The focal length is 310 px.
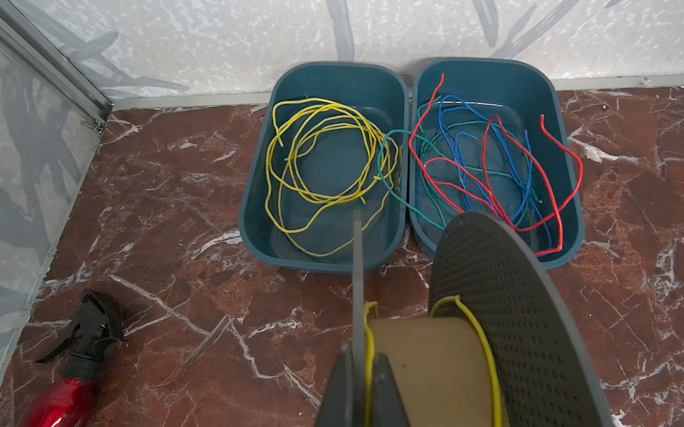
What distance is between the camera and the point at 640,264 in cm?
32.2

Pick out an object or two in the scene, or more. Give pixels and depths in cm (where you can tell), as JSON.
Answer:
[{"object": "red spray bottle", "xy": [52, 414], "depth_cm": 29.6}, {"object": "cardboard core", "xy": [430, 366]}, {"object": "teal tub", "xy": [253, 194], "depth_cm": 33.4}]

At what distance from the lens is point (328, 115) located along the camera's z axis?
41.2cm

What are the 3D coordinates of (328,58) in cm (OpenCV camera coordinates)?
(-1.8, -20.7, 43.4)

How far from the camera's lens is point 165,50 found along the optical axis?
0.43 meters

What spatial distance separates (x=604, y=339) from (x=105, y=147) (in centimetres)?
64.5

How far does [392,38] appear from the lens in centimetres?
40.4

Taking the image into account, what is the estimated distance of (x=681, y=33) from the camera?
0.38 metres

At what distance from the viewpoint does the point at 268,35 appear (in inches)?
16.04

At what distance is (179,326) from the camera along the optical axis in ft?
1.15

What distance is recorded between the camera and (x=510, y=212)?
355 mm

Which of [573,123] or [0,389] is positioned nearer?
[0,389]

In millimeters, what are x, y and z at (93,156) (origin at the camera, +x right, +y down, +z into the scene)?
(-340, -76, 451)

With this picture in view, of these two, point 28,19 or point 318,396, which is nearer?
point 318,396

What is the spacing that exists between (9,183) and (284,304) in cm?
37.4

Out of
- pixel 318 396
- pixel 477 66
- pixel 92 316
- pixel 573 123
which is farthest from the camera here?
pixel 573 123

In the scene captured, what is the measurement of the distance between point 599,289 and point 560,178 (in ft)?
0.40

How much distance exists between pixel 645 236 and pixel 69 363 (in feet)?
1.99
